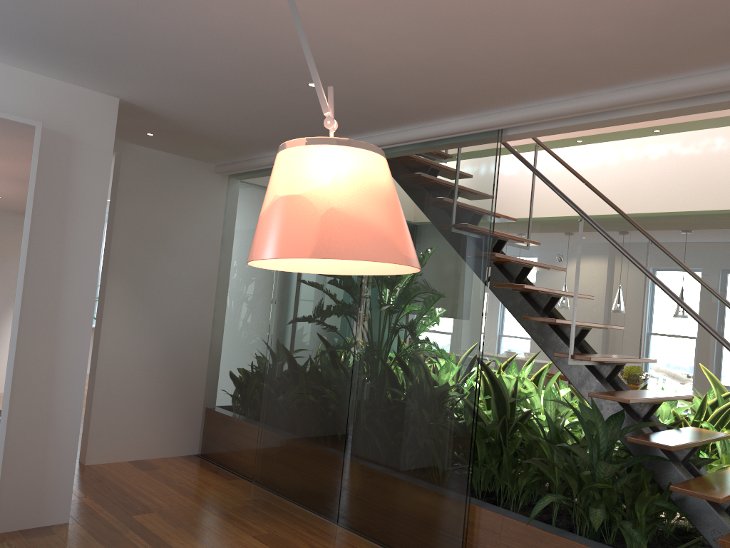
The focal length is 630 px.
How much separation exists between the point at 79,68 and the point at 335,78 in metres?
1.29

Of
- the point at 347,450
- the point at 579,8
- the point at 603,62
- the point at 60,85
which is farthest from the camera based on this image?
the point at 347,450

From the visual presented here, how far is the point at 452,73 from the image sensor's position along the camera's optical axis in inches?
107

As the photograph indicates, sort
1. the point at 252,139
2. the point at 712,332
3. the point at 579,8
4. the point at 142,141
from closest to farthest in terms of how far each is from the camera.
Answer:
the point at 579,8
the point at 712,332
the point at 252,139
the point at 142,141

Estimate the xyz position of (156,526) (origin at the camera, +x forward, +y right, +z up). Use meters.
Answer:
(3.50, -1.15, -1.39)

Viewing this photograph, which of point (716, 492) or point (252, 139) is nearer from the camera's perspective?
point (716, 492)

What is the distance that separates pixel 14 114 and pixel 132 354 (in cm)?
208

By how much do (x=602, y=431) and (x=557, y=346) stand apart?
0.61 meters

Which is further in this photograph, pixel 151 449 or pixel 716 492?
pixel 151 449

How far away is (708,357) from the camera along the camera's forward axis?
4.68 metres

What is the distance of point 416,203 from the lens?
360 centimetres

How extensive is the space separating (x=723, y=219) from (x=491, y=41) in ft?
10.6

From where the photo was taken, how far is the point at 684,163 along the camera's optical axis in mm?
4808

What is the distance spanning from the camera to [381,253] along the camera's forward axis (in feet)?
3.75

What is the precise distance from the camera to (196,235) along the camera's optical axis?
505cm

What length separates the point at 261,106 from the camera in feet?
11.3

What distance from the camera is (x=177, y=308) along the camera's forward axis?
4.95 m

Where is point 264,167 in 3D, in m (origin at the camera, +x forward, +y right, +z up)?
(4.72, -0.75, 0.80)

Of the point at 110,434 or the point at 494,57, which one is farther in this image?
the point at 110,434

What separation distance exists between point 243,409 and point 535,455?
7.55 ft

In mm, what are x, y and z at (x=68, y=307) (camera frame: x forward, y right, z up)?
(3396, -1595, -182)

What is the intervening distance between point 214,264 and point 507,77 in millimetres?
3174

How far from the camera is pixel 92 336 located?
8945 mm
